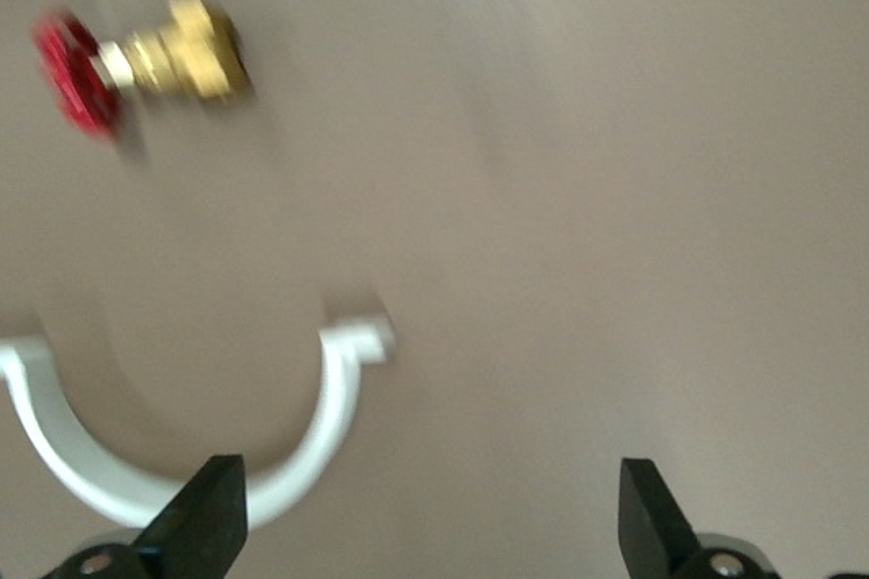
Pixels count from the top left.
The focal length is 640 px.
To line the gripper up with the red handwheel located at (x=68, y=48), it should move 156mm to the left and 138mm up.
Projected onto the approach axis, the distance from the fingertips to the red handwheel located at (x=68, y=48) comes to 107mm.
